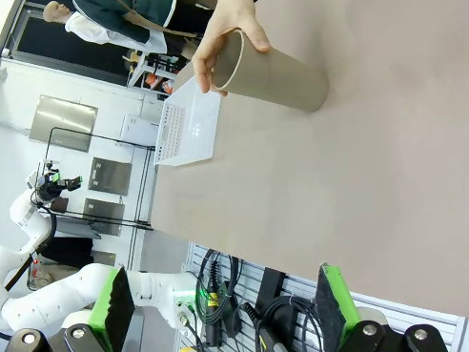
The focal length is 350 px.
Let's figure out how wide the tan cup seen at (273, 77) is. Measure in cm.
around 7.0cm

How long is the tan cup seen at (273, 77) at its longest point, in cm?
around 17.0cm

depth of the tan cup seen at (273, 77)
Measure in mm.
around 447mm

